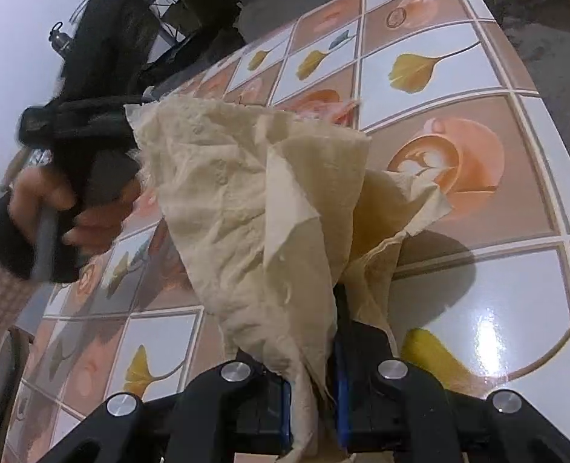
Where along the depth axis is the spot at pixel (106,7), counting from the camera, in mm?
181 millimeters
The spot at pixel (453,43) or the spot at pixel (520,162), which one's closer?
The spot at pixel (520,162)
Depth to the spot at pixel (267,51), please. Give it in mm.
436 millimeters
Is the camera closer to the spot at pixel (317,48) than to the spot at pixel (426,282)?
No
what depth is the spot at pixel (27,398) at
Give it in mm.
355 millimeters
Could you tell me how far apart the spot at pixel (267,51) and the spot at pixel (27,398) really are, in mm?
544 millimeters
